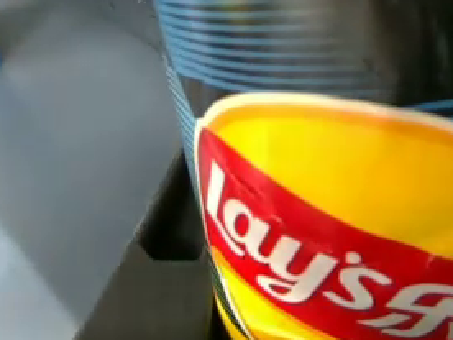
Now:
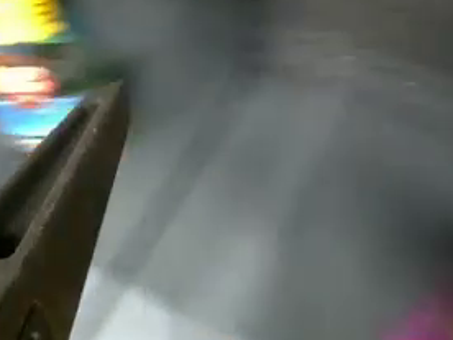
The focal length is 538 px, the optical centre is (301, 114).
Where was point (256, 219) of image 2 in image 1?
out of view
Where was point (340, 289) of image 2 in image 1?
out of view
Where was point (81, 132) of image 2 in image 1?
on the gripper
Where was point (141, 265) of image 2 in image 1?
out of view
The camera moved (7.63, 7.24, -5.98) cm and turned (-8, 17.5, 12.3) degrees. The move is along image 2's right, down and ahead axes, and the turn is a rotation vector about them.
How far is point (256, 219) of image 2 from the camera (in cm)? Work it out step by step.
Same point in image 1: out of view, so can't triangulate
Depth by eye ~ 33.4 cm
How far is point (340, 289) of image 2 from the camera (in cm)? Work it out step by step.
Same point in image 1: out of view, so can't triangulate
Depth by eye ~ 30.8 cm
